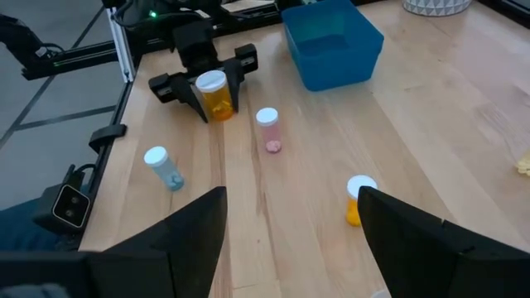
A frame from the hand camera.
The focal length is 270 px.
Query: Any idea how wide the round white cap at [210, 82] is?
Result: 46 millimeters
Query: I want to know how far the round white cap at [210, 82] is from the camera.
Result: 383 millimeters
